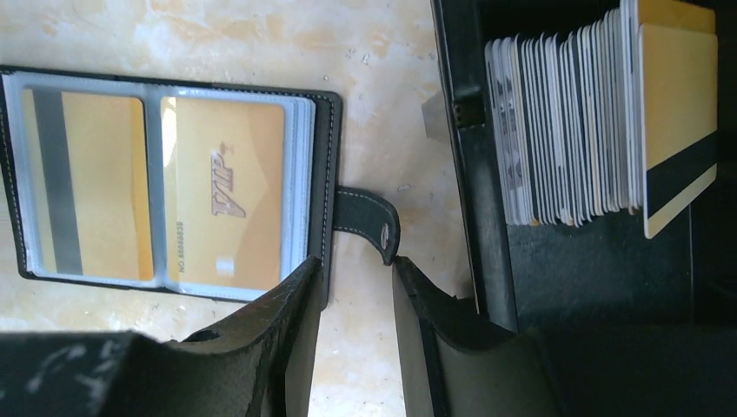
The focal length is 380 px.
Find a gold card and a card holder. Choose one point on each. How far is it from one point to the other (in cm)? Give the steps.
Gold card: at (221, 135), depth ≈ 16.3 cm
Card holder: at (169, 174), depth ≈ 16.7 cm
Offset across the image ≈ 3.0 cm
Depth offset = 16.7 - 16.3 = 0.4 cm
Distance = sqrt(offset across the image^2 + depth offset^2) = sqrt(3.0^2 + 0.4^2) = 3.0 cm
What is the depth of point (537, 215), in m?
0.11
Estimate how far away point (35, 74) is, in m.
0.17
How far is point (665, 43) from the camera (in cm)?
9.9
